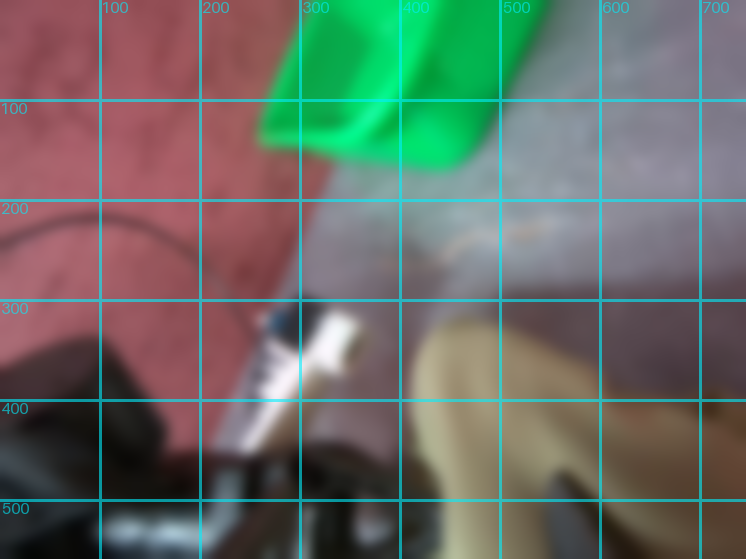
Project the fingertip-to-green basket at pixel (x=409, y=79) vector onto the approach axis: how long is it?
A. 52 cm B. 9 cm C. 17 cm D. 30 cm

C. 17 cm

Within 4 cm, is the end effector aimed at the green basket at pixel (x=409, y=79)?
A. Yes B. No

B. No

